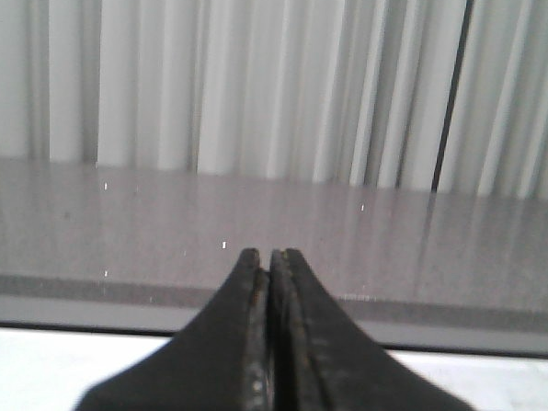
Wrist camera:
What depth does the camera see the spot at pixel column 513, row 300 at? 71.9 cm
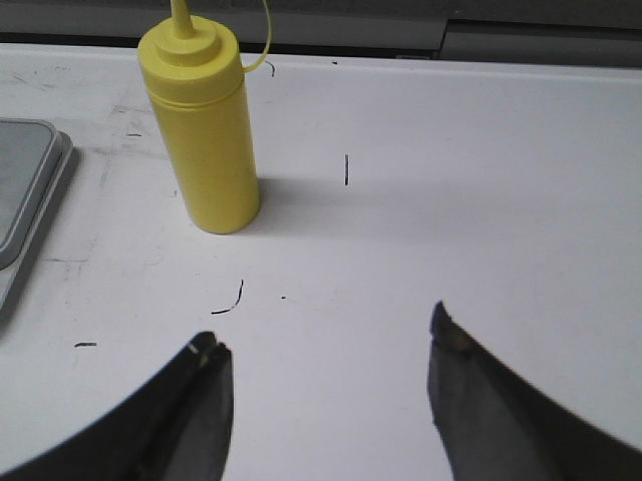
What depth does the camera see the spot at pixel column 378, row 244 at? 41.6 cm
